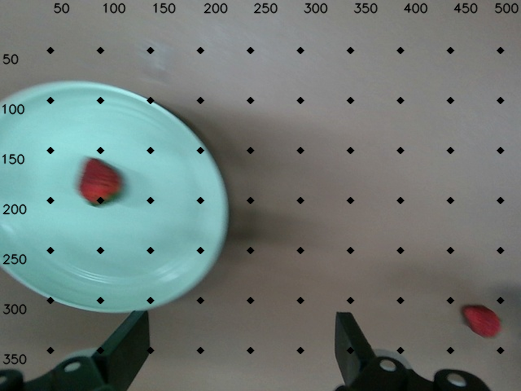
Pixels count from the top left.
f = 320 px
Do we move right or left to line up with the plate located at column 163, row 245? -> left
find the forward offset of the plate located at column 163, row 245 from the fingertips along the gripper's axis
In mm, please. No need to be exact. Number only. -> 129
